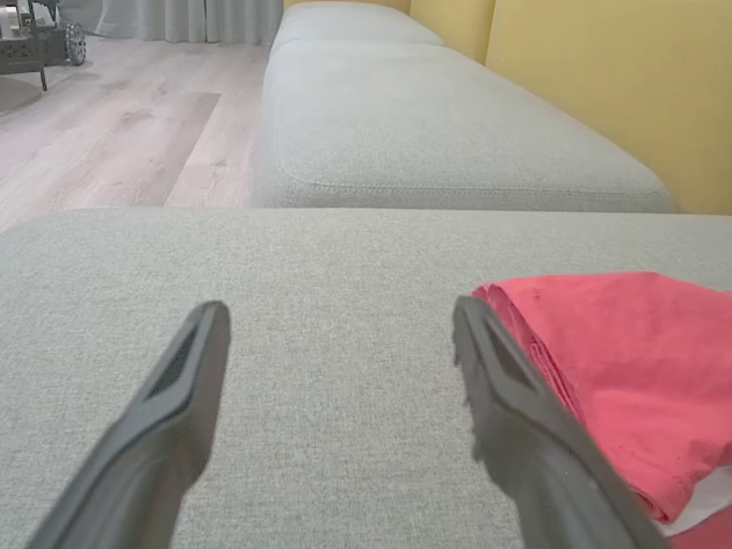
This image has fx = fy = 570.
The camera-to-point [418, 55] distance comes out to 1312 mm.
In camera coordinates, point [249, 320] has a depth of 343 mm.
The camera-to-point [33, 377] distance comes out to 295 mm.
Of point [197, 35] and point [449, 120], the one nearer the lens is point [449, 120].
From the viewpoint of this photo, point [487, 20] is 1667 mm away.
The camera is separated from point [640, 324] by 294 mm.
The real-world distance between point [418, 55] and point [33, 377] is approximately 1201 mm.
